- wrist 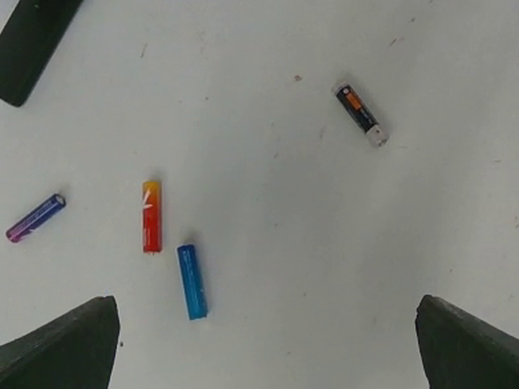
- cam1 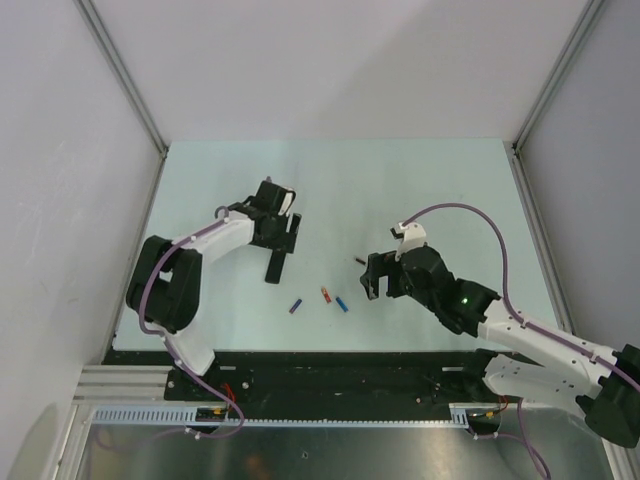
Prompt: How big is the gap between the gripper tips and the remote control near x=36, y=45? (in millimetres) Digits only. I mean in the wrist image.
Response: 289

